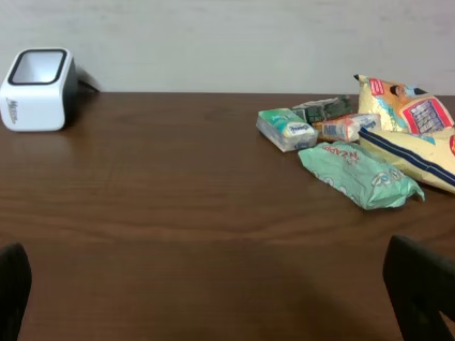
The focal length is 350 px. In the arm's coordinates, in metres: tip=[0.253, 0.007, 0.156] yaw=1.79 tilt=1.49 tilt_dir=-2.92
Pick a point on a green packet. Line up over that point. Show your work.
Green packet: pixel (359, 174)
Where the gripper would land: below the picture
Gap right in the picture: about 0.160 m
Gap up in the picture: about 0.231 m
Picture right, in the arm's axes = (cos(yaw), sin(yaw)) = (cos(1.79), sin(1.79)) = (-0.217, 0.976)
Picture up, in the arm's axes = (-sin(yaw), cos(yaw)) = (-0.976, -0.217)
Move = gap right * picture right + gap up * picture up = 0.160 * (-0.217, 0.976) + 0.231 * (-0.976, -0.217) = (-0.260, 0.106) m
Target = tip + move = (0.253, 0.007) + (-0.260, 0.106) = (-0.007, 0.113) m
Length of the move = sqrt((-0.260)^2 + 0.106^2) = 0.281 m
Already lined up (within 0.02 m)? 0.281 >= 0.02, so no
